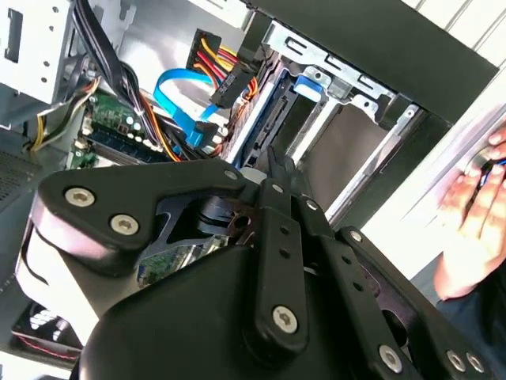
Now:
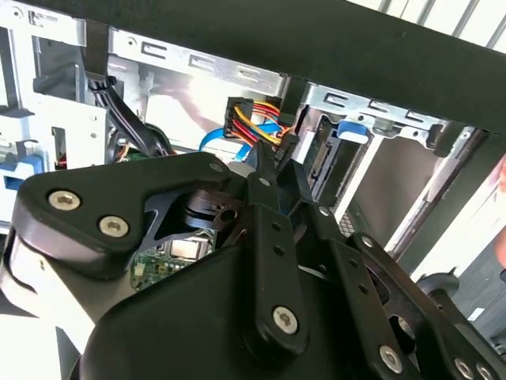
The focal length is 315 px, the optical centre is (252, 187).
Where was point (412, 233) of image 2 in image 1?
[348, 205]
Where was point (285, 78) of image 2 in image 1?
[251, 12]
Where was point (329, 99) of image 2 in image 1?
[289, 43]
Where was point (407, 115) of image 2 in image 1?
[359, 78]
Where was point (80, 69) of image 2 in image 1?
out of view
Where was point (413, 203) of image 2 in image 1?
[354, 175]
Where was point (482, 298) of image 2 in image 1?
hidden
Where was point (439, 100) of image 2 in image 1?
[390, 67]
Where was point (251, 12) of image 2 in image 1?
out of view
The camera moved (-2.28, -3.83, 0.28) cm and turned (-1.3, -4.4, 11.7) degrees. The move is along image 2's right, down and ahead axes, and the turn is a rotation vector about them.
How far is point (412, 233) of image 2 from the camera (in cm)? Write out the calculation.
Match in image 1: (348, 205)
Lens distortion: small
With the camera's turn undone = (348, 205) rotated by (1.3, 4.4, -11.7) degrees = (376, 175)
Shift in y = 175 − 233 = -58 px
Pixels from centre = 175 − 187 = -12 px
Depth = (focal length × move down − pixels from centre × move ahead) ÷ shift = (315 × (-3.83) − (-12) × 0.28) ÷ (-58) = (-1206.45 − (-3.36)) ÷ (-58) = -1203.09 ÷ (-58) = 20.7 cm
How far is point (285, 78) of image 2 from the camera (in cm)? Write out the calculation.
Match in image 1: (251, 12)
Lens distortion: small
With the camera's turn undone = (251, 12) rotated by (1.3, 4.4, -11.7) degrees = (239, 4)
Shift in y = 4 − 78 = -74 px
Pixels from centre = 4 − 187 = -183 px
Depth = (focal length × move down − pixels from centre × move ahead) ÷ shift = (315 × (-3.83) − (-183) × 0.28) ÷ (-74) = (-1206.45 − (-51.24)) ÷ (-74) = -1155.21 ÷ (-74) = 15.6 cm
